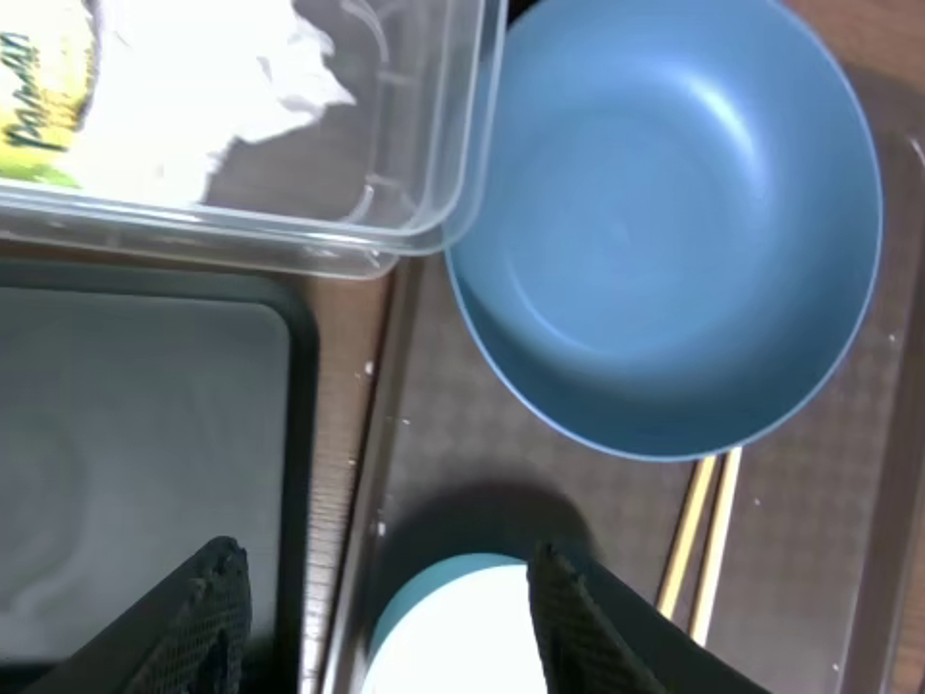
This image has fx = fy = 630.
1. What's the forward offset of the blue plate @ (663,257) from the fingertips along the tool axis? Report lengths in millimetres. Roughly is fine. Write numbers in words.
two hundred twenty-five millimetres
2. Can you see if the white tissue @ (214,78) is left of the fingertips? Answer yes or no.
yes
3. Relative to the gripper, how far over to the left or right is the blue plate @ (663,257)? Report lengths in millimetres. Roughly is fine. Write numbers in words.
right: one hundred thirty-eight millimetres
